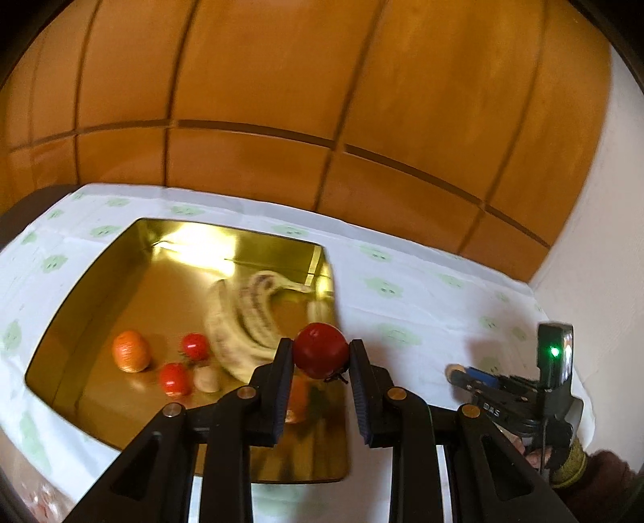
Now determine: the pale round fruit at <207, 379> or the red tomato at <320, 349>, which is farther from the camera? the pale round fruit
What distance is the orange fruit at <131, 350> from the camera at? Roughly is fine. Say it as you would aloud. sixteen centimetres
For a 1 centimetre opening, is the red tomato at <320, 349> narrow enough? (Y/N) N
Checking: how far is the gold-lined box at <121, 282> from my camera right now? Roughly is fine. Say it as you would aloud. twenty-five centimetres
